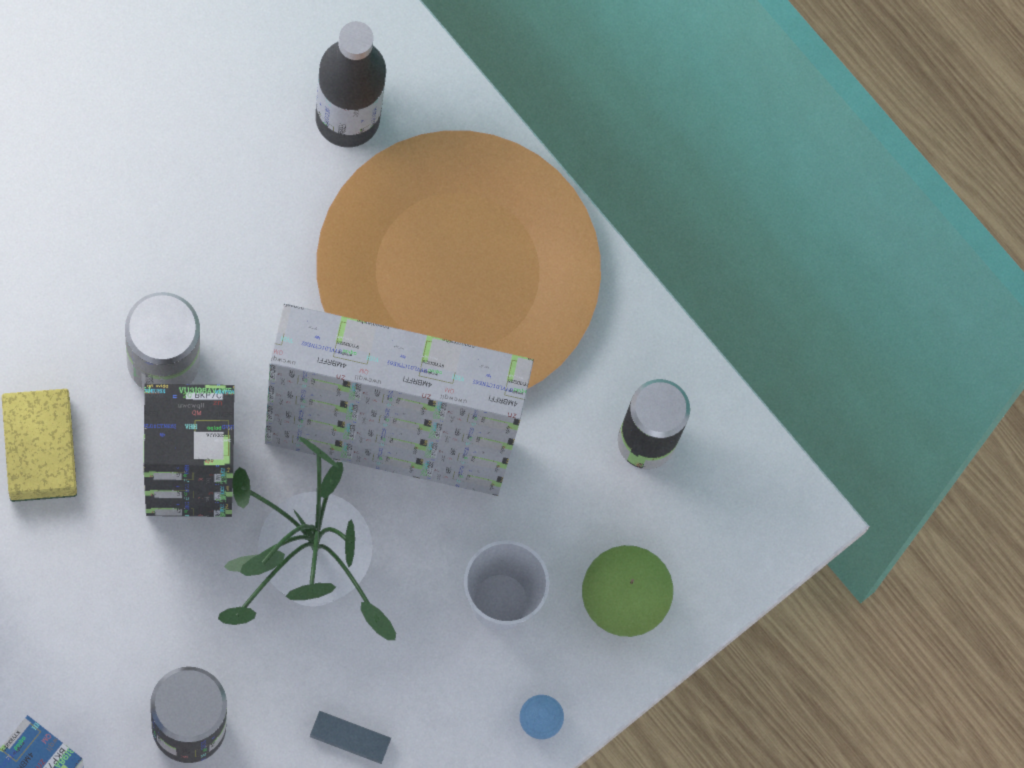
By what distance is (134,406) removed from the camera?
4.11 metres

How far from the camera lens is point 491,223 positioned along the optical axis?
4167 millimetres

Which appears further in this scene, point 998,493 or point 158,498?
point 998,493

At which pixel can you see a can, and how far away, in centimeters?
(188,714), 392.0 centimeters

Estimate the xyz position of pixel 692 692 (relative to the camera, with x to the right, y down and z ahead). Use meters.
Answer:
(0.188, 0.321, 4.737)

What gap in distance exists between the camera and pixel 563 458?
4122 mm

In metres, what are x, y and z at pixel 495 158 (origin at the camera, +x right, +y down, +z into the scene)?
(-0.015, -0.207, 4.171)

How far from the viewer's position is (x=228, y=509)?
405.7cm

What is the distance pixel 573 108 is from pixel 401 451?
0.55 m

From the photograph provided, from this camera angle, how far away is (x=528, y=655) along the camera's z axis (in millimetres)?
4076

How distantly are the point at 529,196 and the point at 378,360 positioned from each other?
0.40 metres

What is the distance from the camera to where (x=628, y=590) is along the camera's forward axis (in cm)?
402.0

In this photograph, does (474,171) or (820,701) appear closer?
(474,171)

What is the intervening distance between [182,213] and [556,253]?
1.127ft

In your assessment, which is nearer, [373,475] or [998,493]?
[373,475]

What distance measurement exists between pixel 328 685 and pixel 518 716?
172 mm

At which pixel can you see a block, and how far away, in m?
(350,737), 4.034 m

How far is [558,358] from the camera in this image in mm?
4125

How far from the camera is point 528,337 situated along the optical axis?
4.14 meters
